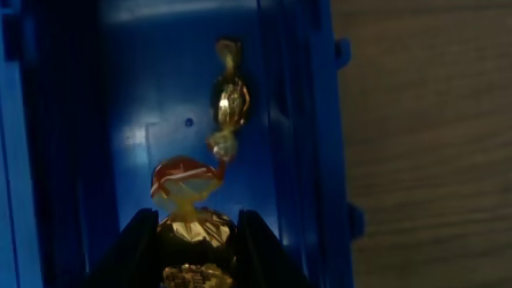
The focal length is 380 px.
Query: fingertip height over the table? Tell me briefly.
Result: The drop is 9.2cm.
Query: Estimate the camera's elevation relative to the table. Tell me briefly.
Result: The camera is at 19.2cm.
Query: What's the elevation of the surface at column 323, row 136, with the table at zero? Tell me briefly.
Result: Its height is 8.4cm.
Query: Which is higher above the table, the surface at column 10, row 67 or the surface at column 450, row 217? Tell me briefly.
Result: It's the surface at column 10, row 67.
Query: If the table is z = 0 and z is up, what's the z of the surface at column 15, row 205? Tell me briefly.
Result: Its height is 8.4cm.
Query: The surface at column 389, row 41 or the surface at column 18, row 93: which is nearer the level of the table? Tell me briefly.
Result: The surface at column 389, row 41 is lower.
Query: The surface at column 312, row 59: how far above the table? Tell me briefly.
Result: It's 8.4cm up.
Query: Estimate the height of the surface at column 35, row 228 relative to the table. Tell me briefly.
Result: It's 8.4cm up.
